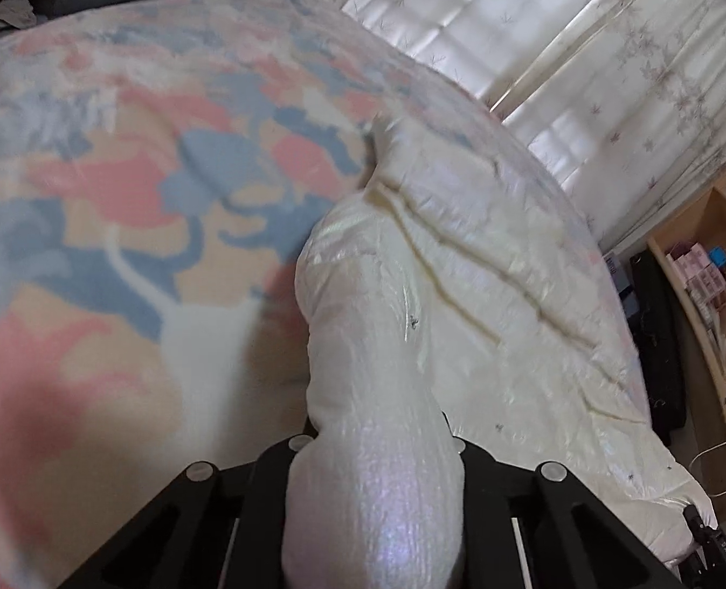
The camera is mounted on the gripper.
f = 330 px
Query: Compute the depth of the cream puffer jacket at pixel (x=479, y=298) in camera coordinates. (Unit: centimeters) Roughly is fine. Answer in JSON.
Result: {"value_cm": 30}
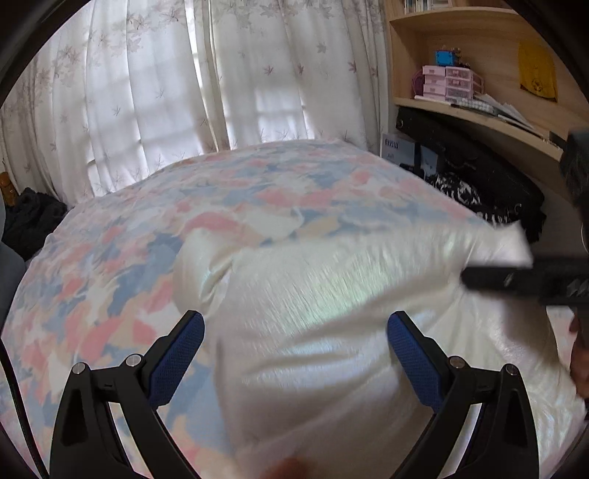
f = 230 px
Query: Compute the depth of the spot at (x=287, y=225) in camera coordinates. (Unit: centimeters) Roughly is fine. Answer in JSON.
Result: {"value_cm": 45}
